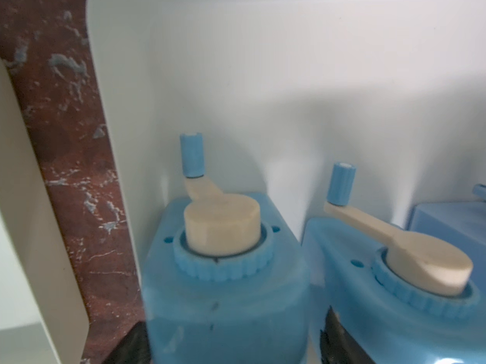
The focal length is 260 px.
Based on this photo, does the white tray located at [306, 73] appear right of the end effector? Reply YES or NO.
YES
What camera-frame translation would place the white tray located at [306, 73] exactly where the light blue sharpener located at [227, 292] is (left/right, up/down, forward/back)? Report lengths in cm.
3.8 to the left; 8.1 down; 5.9 back
